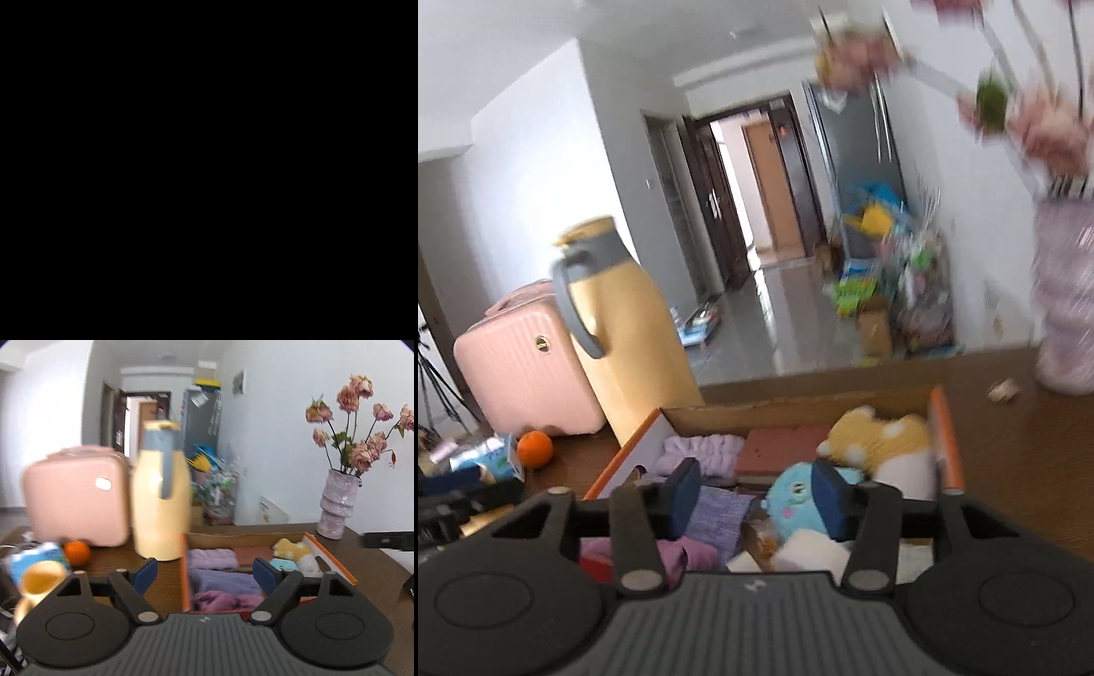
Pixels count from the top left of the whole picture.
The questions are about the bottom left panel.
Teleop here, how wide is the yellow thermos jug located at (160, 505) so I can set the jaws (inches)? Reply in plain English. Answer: Measured across, the yellow thermos jug located at (160, 505) comes to 5.2 inches.
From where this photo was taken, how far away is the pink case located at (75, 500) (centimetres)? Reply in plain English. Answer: The distance between the lens and the pink case located at (75, 500) is 37.8 centimetres.
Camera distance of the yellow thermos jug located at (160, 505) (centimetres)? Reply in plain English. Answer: The camera sees the yellow thermos jug located at (160, 505) at a depth of 38.8 centimetres.
